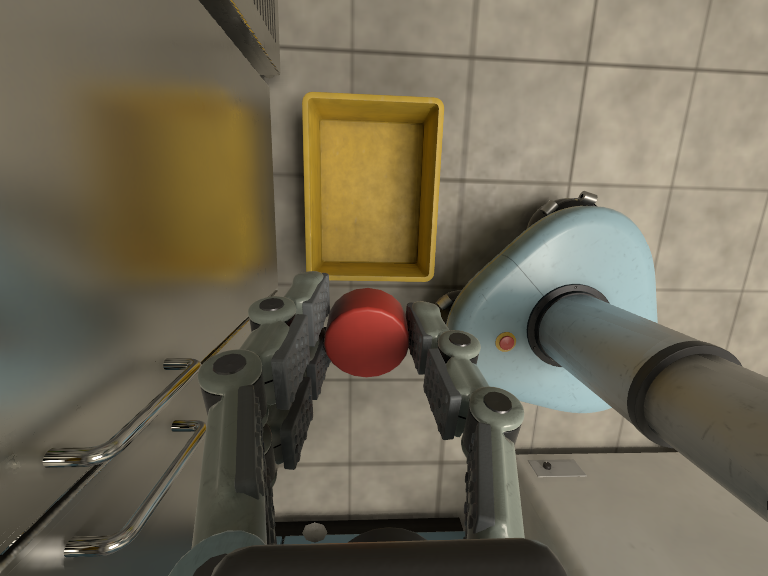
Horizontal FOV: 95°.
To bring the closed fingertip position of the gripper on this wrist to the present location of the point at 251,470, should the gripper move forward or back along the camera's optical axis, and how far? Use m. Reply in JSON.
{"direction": "back", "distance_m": 0.081}

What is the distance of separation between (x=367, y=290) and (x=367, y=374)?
35mm

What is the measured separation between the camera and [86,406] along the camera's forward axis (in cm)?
26.2

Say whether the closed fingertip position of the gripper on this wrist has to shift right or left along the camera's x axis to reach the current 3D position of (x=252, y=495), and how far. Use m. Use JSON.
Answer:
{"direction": "left", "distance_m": 0.017}

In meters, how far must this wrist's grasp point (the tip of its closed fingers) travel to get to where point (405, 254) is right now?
0.858

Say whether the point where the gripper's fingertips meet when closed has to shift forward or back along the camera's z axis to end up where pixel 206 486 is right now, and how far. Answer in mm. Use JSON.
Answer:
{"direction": "back", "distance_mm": 80}

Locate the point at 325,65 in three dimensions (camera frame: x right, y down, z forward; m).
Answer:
(-0.146, -0.556, 0.875)

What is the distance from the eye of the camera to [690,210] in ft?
3.320

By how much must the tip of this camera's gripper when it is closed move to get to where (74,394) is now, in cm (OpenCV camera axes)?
(-21.5, 5.9, 10.7)

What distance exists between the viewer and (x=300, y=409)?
0.367 feet

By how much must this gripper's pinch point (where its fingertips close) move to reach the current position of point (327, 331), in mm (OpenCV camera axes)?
(-15, -1, -10)

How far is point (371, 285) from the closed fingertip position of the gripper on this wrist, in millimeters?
869

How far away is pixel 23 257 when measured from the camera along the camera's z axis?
212 millimetres

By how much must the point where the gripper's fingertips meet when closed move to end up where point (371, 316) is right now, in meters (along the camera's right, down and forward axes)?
(0.002, -0.007, -0.013)

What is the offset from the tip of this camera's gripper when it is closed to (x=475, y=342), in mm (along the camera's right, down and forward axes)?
(39, 2, -21)

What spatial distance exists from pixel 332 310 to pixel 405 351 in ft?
0.112

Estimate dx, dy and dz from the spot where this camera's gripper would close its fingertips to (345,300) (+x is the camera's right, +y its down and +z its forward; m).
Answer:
(-0.009, -0.012, -0.004)

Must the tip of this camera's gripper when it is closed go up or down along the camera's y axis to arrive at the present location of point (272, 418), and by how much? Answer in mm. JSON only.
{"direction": "down", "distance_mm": 22}

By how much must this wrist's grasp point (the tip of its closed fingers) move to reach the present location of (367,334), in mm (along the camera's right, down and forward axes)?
(0, 1, -9)

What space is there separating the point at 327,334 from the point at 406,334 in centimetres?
3.1
